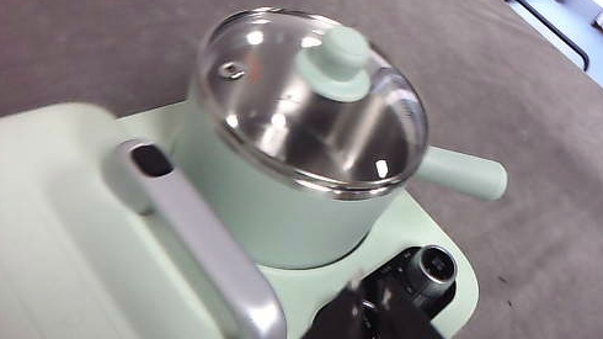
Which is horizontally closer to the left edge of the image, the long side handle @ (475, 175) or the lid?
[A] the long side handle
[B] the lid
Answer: [B] the lid
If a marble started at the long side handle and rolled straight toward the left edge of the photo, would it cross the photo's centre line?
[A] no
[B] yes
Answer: [B] yes
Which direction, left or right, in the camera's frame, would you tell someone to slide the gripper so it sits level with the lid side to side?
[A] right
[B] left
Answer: [B] left
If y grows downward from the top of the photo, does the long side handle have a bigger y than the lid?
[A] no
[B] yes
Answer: [B] yes
